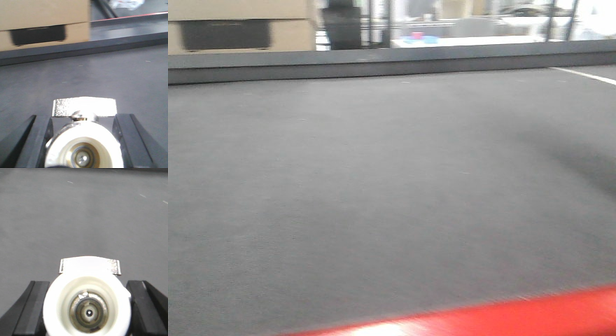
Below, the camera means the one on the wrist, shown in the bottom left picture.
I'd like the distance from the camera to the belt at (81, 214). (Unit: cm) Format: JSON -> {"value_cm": 65}
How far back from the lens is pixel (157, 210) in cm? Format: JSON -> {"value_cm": 68}
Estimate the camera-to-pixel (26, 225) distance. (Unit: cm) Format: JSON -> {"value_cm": 61}
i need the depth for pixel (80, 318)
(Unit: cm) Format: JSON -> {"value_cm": 10}
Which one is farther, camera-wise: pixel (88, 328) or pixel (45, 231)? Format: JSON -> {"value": "pixel (45, 231)"}
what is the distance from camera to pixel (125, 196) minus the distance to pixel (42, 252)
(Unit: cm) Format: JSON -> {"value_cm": 17}
